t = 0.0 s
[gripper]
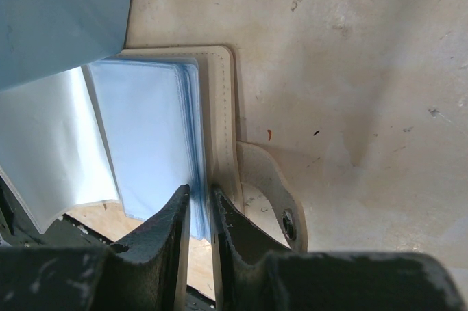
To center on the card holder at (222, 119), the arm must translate right.
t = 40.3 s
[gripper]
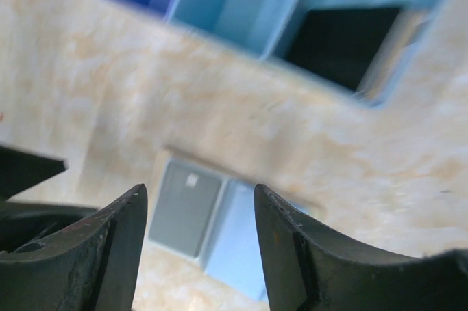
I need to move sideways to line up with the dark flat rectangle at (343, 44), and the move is 103 mm to the right.
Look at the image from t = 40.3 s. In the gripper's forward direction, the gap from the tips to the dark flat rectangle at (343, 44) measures 117 mm.
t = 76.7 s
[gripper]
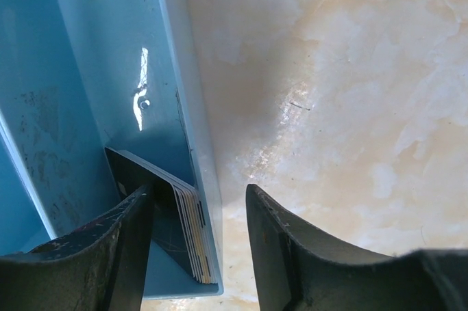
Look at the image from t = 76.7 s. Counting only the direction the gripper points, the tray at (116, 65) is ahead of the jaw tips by 69 mm.
